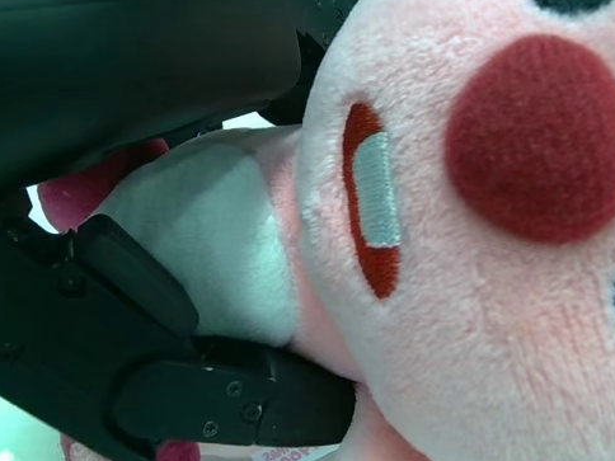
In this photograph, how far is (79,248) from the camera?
2.99 inches

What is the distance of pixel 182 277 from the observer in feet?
0.276

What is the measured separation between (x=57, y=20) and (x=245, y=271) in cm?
4.4

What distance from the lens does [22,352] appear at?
0.075 metres

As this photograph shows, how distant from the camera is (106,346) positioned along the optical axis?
0.078m

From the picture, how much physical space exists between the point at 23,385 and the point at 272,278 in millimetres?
41

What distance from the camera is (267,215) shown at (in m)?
0.081

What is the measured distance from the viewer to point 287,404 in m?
0.089

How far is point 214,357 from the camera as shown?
8.7 cm

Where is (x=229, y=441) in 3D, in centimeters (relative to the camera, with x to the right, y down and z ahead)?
(-1.3, 3.6, 8.6)

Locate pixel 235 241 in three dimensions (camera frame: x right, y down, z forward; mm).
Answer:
(-12, 2, 82)

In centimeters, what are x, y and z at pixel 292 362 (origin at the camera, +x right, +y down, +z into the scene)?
(-0.3, 2.3, 8.9)

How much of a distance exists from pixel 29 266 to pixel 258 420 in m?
0.044

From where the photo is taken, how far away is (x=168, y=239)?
0.276 feet

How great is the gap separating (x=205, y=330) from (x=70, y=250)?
0.084 feet

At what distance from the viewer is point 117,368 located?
79mm

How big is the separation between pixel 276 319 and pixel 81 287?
3.0 centimetres
